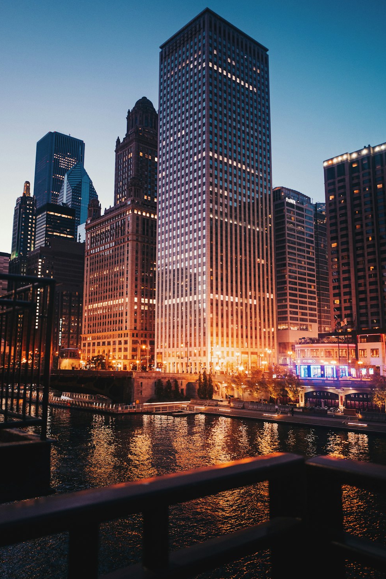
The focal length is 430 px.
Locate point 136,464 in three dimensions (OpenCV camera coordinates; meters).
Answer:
(-7.20, 22.39, 54.90)

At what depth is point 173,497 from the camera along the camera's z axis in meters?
3.29

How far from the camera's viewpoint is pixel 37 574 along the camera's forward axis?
28685 millimetres

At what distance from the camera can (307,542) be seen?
13.2ft

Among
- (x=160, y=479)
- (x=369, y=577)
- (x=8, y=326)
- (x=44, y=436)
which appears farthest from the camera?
(x=369, y=577)

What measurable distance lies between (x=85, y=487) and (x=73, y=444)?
24985 millimetres

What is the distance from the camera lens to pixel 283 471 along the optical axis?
395 cm

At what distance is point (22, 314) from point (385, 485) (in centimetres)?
648

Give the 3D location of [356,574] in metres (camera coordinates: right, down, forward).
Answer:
(10.96, 19.11, 28.72)

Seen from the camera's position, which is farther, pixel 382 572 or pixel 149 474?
pixel 149 474

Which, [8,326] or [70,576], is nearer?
[70,576]

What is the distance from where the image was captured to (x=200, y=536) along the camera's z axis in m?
32.9

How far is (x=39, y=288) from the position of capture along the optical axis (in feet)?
21.9

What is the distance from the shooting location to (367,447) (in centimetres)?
6427

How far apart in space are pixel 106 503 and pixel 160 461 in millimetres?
57272

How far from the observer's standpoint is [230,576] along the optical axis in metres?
28.6

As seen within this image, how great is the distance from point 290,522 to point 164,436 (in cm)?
7483

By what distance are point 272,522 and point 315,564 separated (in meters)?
0.58

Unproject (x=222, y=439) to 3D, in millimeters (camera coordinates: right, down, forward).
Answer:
(4880, 25094, 71635)

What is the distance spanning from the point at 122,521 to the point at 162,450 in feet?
84.5

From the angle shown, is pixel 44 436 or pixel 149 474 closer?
pixel 44 436

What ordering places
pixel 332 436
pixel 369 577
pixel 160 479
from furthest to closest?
1. pixel 332 436
2. pixel 369 577
3. pixel 160 479

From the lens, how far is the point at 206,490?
3464 mm
